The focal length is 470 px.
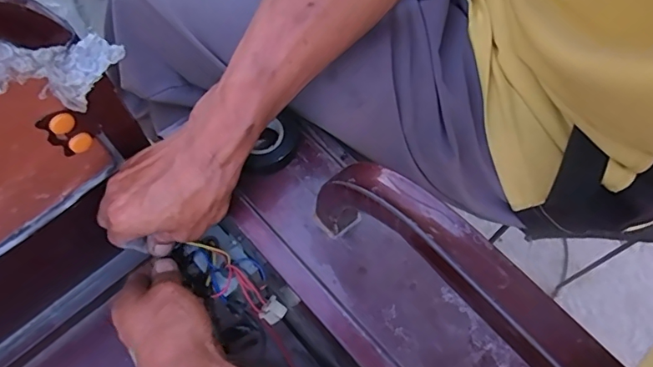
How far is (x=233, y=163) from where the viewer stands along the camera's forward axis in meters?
0.336

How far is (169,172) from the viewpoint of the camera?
0.338m

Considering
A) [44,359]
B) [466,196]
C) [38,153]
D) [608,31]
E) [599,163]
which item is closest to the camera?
[608,31]

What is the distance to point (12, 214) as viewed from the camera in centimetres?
33.8

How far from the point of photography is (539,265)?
93.8 cm

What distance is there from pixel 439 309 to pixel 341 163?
5.53 inches

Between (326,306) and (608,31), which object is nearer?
(608,31)

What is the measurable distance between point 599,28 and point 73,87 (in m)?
0.297

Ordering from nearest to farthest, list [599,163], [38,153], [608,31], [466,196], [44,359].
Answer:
[608,31] → [38,153] → [599,163] → [466,196] → [44,359]

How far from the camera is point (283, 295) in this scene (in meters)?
0.441

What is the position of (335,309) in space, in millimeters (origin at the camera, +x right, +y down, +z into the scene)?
(6, 92, 345)

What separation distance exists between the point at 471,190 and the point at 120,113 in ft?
0.969

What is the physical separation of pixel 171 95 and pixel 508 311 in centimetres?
36.7

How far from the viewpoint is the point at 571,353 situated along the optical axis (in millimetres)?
223

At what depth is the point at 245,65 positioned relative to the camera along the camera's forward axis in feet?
1.057

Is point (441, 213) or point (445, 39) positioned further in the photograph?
point (445, 39)

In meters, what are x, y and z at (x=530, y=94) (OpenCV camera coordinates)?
(0.164, -0.072, 0.377)

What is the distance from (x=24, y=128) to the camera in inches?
11.75

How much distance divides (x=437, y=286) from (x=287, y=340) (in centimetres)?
21.9

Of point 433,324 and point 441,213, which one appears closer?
point 441,213

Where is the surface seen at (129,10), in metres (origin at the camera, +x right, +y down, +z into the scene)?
(-0.174, -0.153, 0.408)

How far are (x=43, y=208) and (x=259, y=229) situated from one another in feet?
0.544

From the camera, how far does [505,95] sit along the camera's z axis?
15.00 inches
